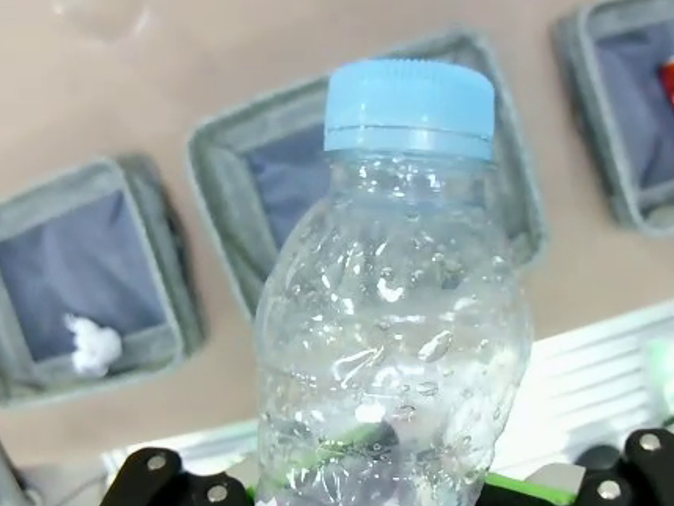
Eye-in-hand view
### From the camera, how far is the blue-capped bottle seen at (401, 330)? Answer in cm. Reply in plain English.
Measured from the camera, the blue-capped bottle seen at (401, 330) is 8.4 cm away.

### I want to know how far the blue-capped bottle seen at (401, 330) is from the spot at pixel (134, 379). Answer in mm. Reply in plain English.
A straight line from the blue-capped bottle seen at (401, 330) to the spot at pixel (134, 379) would be 529 mm long.

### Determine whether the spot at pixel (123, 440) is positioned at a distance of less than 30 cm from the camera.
No

